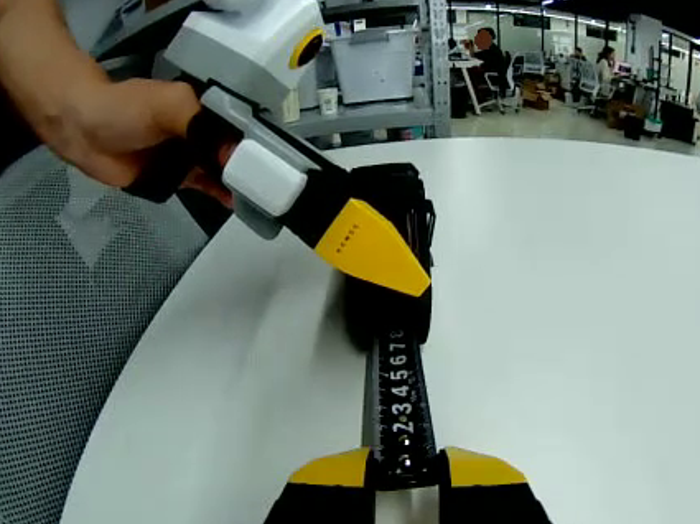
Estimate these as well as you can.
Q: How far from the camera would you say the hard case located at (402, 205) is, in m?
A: 0.178 m
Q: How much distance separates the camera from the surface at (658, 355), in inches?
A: 5.5 in
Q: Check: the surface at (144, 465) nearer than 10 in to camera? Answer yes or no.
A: yes
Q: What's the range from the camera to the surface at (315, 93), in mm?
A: 1162 mm
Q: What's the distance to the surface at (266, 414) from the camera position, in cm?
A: 17.0 cm
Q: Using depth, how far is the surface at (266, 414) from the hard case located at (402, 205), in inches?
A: 5.2 in
